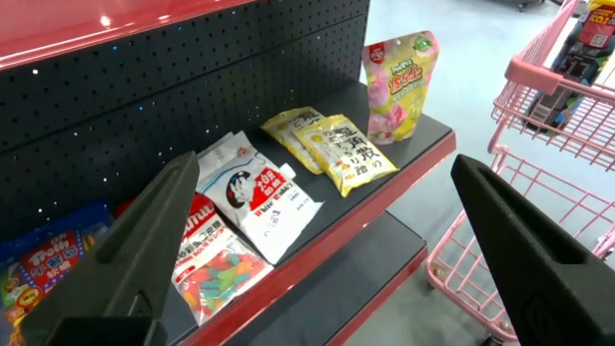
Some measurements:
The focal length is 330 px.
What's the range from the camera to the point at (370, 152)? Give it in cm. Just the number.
63
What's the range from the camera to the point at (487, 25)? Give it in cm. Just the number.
254
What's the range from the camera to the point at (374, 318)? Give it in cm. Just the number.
91
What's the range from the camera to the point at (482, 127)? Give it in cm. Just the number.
167
